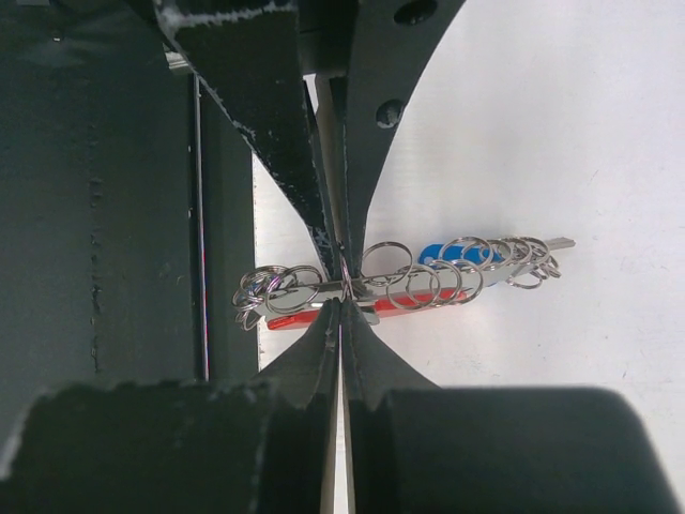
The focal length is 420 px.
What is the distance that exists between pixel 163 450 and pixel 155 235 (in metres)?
0.25

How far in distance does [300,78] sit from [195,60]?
0.02 metres

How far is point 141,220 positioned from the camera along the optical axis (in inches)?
10.09

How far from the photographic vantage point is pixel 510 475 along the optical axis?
0.03 m

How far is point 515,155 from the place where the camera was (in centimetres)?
25.7

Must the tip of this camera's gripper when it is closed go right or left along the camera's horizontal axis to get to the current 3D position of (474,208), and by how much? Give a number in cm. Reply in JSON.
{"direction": "right", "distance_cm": 8.2}

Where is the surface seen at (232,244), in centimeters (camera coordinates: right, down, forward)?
(-6.9, -1.1, 25.8)

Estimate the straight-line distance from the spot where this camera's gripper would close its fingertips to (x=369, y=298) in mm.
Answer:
18

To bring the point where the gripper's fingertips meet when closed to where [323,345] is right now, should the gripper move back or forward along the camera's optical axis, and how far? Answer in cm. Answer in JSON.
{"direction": "back", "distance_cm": 4.8}

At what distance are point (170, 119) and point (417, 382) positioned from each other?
0.798 ft

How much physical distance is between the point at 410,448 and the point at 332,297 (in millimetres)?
129

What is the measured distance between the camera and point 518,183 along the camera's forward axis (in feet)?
0.84

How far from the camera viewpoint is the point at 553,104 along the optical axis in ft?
0.84

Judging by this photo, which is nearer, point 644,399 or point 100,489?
point 100,489

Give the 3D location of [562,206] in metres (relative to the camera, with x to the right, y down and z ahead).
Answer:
(0.135, -0.035, 0.257)

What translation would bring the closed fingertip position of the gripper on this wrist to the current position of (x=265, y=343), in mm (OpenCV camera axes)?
(-47, 32, 108)

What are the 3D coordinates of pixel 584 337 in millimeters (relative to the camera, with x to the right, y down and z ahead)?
(149, 46, 256)

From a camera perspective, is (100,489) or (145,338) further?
(145,338)

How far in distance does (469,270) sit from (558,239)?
0.11 m

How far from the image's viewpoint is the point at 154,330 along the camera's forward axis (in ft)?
0.84

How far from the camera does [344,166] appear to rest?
0.12 m

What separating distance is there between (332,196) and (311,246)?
0.369 feet

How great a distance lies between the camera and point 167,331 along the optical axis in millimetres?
256

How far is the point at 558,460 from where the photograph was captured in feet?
0.10

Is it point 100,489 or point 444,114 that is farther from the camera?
point 444,114
